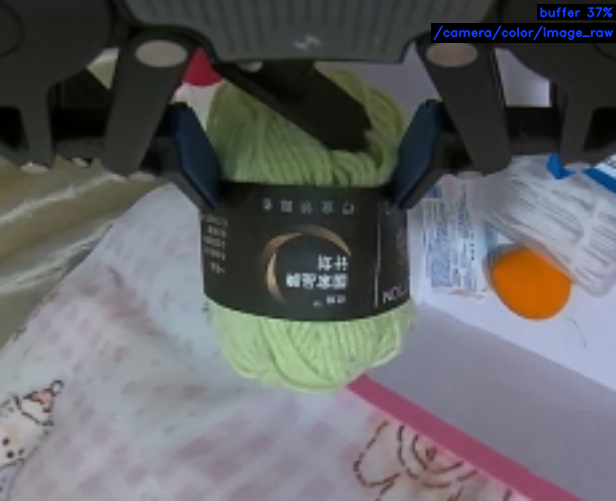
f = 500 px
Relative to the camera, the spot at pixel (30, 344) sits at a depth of 17.1 inches.
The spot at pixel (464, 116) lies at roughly 3.1 inches from the camera.
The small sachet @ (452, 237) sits 11.8 inches from the camera.
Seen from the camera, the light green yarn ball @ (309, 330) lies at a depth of 5.8 inches.
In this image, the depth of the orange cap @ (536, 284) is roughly 9.8 inches.
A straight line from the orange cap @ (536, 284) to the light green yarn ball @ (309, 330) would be 6.3 inches long.
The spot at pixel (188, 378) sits 13.7 inches from the camera.
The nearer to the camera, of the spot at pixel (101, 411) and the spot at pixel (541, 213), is the spot at pixel (541, 213).
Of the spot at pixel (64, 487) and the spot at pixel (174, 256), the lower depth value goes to the spot at pixel (64, 487).
